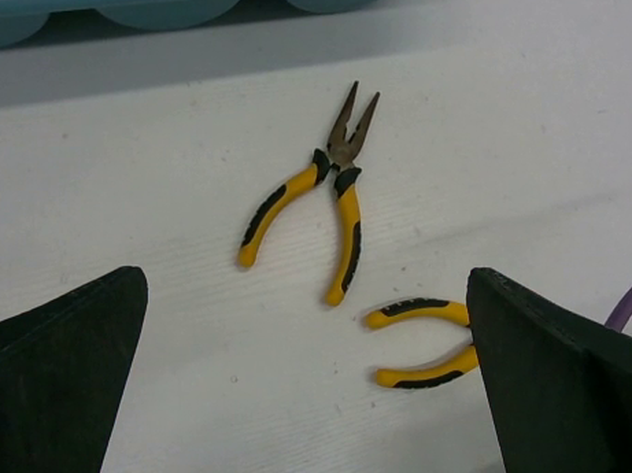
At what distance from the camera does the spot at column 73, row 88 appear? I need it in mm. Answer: About 349 mm
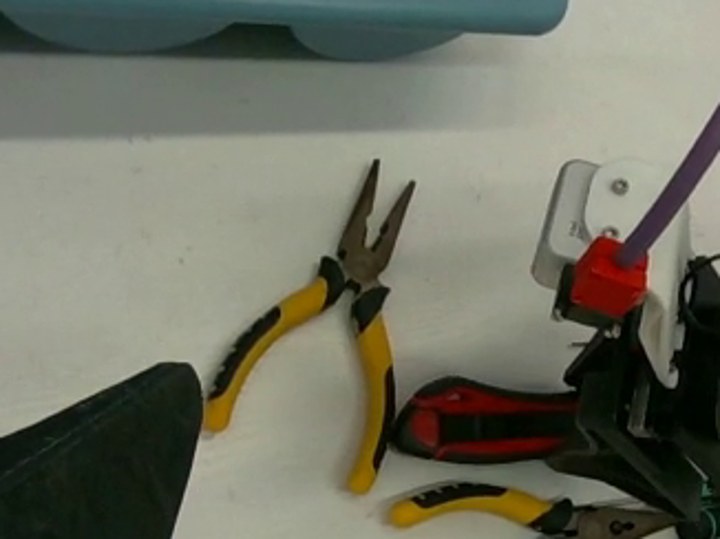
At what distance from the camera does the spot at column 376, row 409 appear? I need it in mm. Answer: About 384 mm
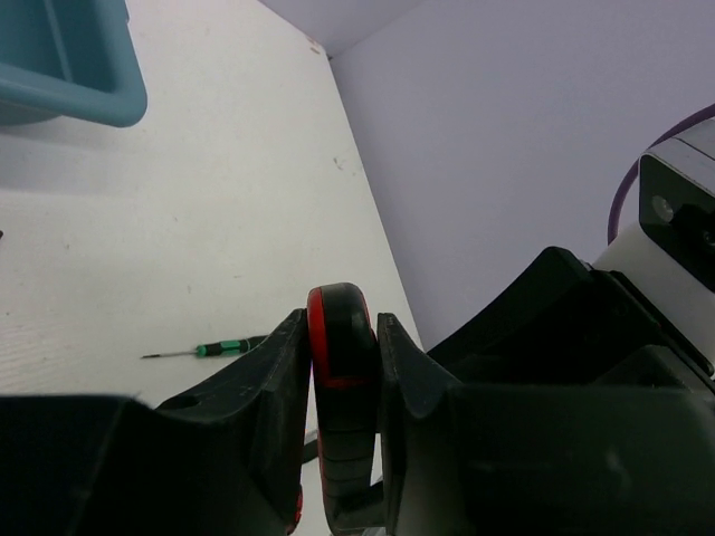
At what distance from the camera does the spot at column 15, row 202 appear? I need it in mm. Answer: About 279 mm
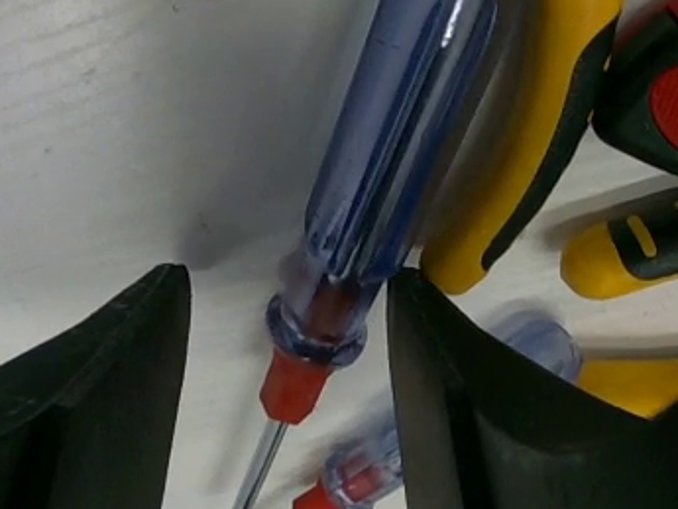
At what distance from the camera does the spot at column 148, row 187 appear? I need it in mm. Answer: About 139 mm
